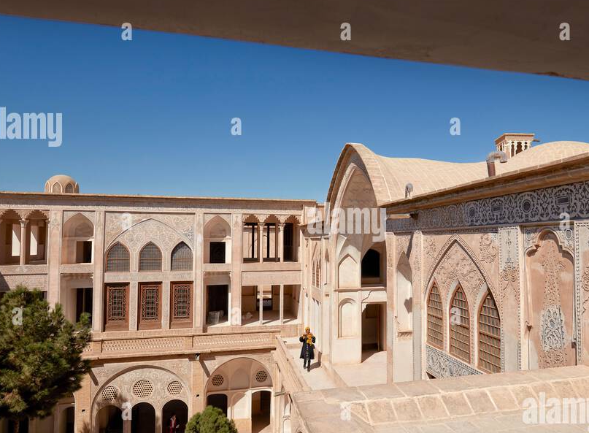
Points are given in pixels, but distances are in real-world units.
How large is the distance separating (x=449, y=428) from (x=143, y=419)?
640 inches

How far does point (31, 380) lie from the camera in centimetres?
1125

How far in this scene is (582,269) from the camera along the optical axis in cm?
526

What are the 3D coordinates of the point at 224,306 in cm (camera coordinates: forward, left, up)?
(1951, 287, -384)

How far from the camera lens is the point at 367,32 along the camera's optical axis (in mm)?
1071

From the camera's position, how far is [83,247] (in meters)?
19.4

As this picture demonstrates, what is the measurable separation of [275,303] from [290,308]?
1240mm

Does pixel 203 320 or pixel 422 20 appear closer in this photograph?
pixel 422 20

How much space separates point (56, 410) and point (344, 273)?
10407 mm

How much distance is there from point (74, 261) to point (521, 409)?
1627 cm

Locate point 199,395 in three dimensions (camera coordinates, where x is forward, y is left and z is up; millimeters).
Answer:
(15913, 3237, -6239)

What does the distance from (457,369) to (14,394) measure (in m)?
10.1

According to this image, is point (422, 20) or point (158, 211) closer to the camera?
point (422, 20)

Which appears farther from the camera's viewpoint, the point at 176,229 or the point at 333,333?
the point at 176,229

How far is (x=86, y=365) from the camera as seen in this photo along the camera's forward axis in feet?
43.7

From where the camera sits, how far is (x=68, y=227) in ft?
54.3

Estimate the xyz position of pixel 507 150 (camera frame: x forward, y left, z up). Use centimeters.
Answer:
(1539, -738, 227)

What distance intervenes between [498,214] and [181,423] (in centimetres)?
1446

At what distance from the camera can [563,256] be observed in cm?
565

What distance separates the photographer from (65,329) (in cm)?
1260

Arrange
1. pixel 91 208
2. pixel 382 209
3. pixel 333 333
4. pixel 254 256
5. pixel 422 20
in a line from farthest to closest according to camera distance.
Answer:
pixel 254 256, pixel 91 208, pixel 333 333, pixel 382 209, pixel 422 20

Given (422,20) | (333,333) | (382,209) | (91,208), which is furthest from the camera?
(91,208)

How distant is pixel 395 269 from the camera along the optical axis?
11101 millimetres
